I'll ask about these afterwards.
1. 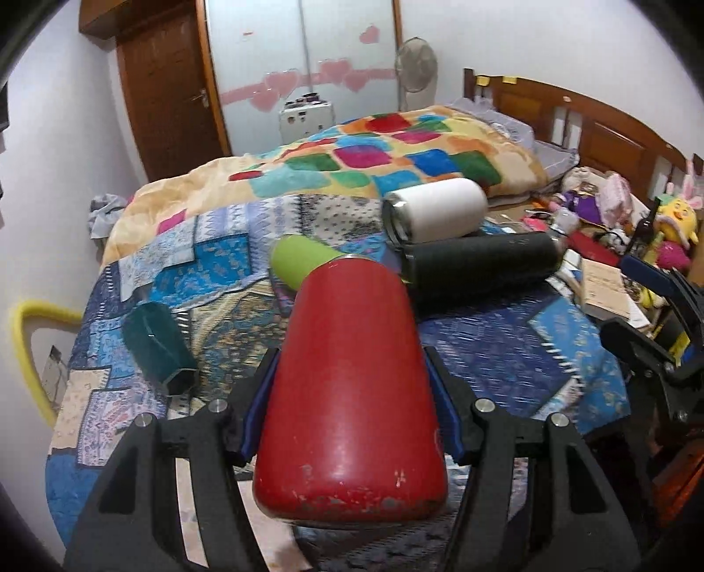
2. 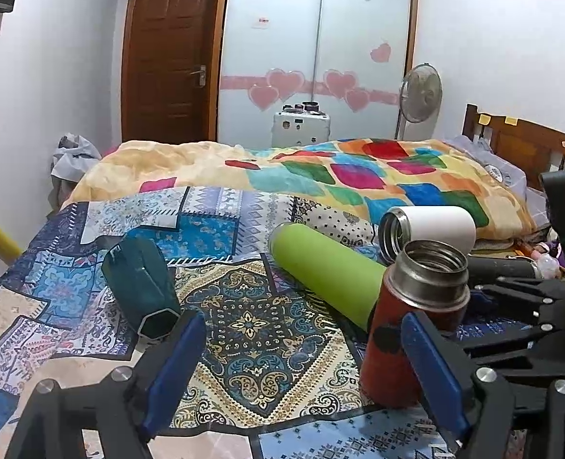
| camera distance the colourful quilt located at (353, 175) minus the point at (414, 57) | -1112 millimetres |
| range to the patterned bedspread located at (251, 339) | 269 millimetres |
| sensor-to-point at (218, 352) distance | 249 millimetres |
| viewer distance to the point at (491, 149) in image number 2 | 1347 millimetres |
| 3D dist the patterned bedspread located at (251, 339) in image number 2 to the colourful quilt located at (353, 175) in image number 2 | 707 millimetres |
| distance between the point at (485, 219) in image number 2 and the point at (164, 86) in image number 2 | 2679 millimetres |
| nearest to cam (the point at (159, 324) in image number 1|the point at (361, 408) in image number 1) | The point at (361, 408) in image number 1 |
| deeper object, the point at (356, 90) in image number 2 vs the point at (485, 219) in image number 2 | The point at (356, 90) in image number 2 |
